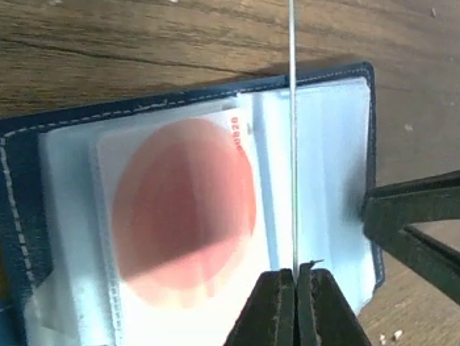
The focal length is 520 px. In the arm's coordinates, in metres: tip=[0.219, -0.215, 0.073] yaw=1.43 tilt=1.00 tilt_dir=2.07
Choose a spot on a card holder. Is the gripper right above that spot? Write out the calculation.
Card holder: at (49, 337)
Where the gripper would land: (125, 263)
Error right in the image ~ -0.018 m
Error up in the image ~ -0.014 m
Image right, in the arm's axes = (cos(yaw), sin(yaw)) = (cos(1.43), sin(1.43)) = (0.140, 0.990)
Image up, in the arm's axes = (-sin(yaw), cos(yaw)) = (-0.990, 0.140)
Move = error right * image right + error up * image up = -0.018 * (0.140, 0.990) + (-0.014) * (-0.990, 0.140) = (0.011, -0.020) m
Goal = tip + move = (0.219, -0.215) + (0.011, -0.020) = (0.230, -0.235) m
Distance to move = sqrt(0.011**2 + (-0.020)**2) = 0.023 m
Lined up (within 0.02 m)? 0.023 >= 0.02, so no
